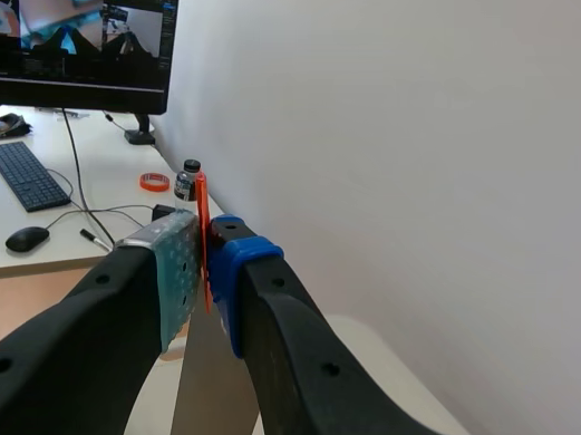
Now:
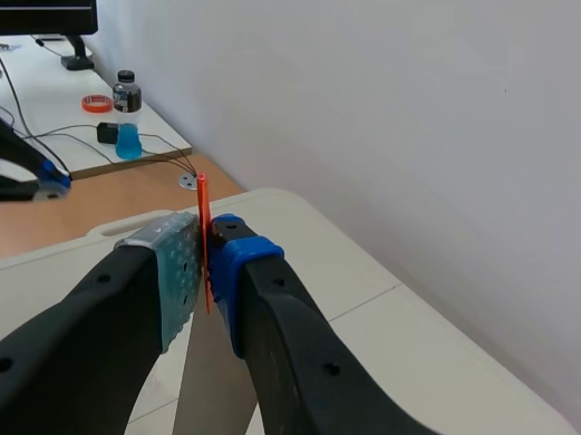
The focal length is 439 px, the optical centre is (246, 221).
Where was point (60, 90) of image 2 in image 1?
[121, 165]
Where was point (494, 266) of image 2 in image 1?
out of view
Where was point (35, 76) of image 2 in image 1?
[98, 147]
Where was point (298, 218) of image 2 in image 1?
[372, 358]
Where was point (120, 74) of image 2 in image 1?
[187, 163]
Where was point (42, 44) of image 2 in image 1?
[111, 118]
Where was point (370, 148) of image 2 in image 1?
[453, 284]
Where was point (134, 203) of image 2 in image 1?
hidden
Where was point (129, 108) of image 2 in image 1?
[190, 197]
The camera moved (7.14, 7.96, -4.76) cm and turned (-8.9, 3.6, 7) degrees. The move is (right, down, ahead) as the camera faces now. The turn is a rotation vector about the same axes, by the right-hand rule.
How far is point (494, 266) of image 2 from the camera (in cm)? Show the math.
In image 1: out of view, so can't triangulate
Depth ≈ 63.5 cm
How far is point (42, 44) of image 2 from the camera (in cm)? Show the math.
In image 1: (111, 118)
Lens distortion: small
Corrected for the turn = (111, 118) rotated by (8.9, -3.6, -7) degrees = (56, 60)
Parallax in y = 60 − 44 = 16 px
Pixels from centre = 60 − 221 = -161 px
Depth = (focal length × move down − pixels from centre × move ahead) / parallax = (439 × 7.96 − (-161) × (-4.76)) / 16 = (3494.44 − 766.36) / 16 = 2728.08 / 16 = 170.5 cm
